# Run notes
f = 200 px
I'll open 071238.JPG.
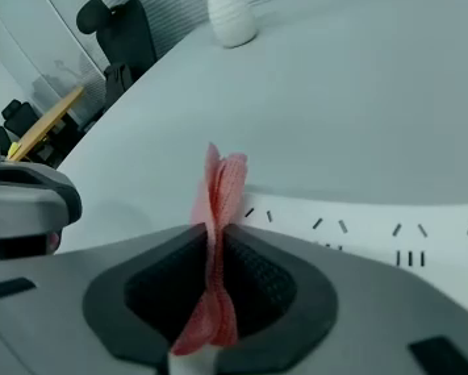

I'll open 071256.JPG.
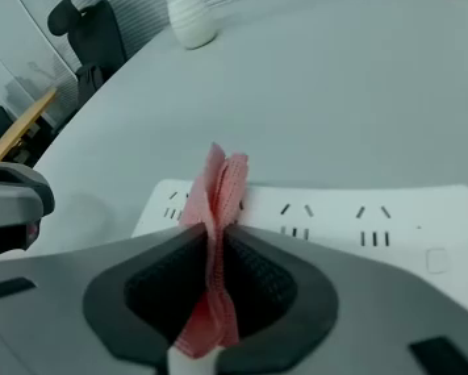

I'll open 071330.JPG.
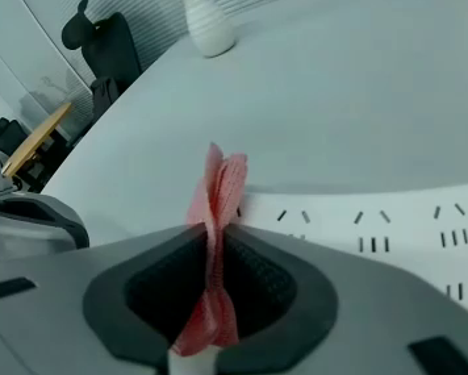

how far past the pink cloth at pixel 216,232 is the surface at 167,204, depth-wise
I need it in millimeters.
109
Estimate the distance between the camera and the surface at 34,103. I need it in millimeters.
1673
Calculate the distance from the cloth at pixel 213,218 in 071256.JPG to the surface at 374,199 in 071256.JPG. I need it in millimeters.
95
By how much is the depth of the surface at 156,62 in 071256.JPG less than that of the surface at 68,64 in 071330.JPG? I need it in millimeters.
616
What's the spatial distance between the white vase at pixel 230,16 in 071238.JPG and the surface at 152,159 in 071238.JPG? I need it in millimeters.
343
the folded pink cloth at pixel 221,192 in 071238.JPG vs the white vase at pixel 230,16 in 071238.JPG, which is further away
white vase
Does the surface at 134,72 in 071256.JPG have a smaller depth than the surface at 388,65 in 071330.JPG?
no
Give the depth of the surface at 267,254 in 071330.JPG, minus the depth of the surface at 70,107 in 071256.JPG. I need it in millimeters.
-1482
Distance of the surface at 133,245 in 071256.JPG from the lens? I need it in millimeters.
85
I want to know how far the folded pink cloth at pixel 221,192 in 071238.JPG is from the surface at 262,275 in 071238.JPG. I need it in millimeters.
46
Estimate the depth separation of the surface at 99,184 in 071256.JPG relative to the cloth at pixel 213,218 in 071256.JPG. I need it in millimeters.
148
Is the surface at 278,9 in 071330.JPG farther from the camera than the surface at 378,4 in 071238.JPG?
yes
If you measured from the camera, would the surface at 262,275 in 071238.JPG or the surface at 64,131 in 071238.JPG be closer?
surface at 262,275 in 071238.JPG
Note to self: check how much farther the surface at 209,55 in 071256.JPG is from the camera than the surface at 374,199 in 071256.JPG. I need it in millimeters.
236
